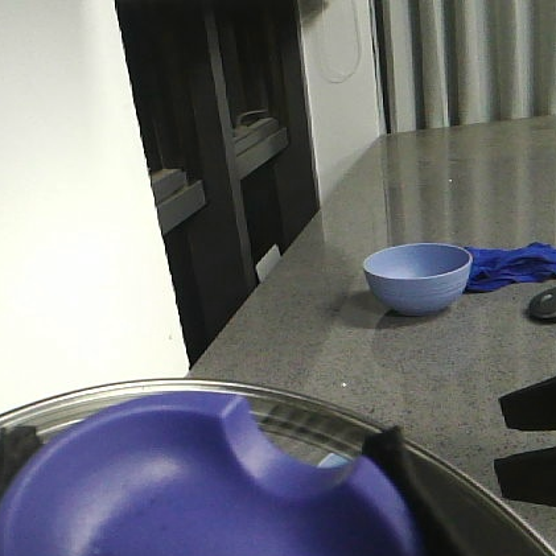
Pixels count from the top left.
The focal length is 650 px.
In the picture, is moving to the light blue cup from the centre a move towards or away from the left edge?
away from

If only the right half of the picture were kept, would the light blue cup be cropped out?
no

